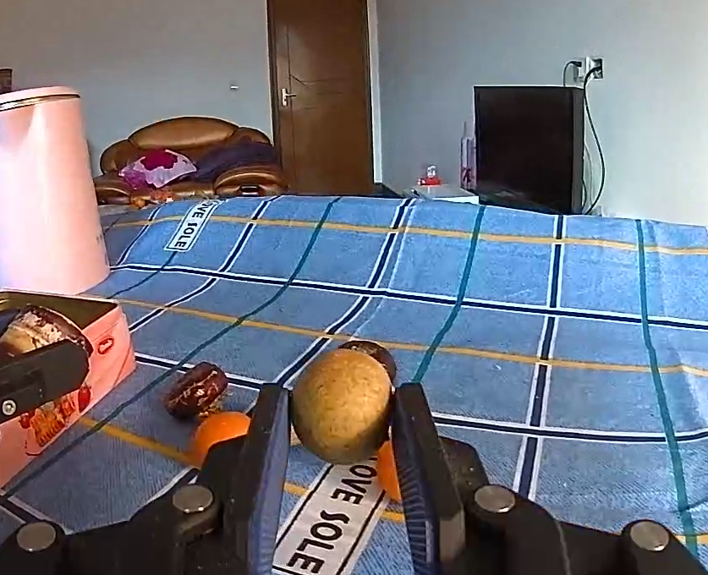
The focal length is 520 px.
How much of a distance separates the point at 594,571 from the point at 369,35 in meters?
4.74

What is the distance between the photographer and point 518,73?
2.09m

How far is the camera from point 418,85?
340.5 centimetres

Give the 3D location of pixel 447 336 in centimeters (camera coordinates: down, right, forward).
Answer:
(3.6, 6.8, 37.3)

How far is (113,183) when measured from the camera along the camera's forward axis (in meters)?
3.32

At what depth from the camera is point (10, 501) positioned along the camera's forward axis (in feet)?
0.67

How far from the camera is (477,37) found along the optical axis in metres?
2.41

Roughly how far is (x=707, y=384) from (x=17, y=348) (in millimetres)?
371

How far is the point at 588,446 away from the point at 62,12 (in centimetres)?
483.9

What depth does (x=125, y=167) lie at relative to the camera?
3487 mm

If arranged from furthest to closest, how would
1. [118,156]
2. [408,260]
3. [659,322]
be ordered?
1. [118,156]
2. [408,260]
3. [659,322]

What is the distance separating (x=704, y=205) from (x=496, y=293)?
1.16 meters

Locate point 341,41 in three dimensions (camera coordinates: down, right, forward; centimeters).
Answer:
(-214.6, -9.9, 419.5)

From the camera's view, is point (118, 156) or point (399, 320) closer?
point (399, 320)

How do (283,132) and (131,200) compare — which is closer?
(131,200)

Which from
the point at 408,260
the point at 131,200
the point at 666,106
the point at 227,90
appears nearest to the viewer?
the point at 408,260

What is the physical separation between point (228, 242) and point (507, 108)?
5.455ft

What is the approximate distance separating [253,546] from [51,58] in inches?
189.24

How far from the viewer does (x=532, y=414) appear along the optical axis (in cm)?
27.8

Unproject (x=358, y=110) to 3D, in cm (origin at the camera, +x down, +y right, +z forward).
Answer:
(-157.2, 4.4, 444.0)

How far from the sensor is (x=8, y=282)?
45.7cm

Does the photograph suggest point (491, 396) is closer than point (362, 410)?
No

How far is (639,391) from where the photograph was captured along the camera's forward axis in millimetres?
283
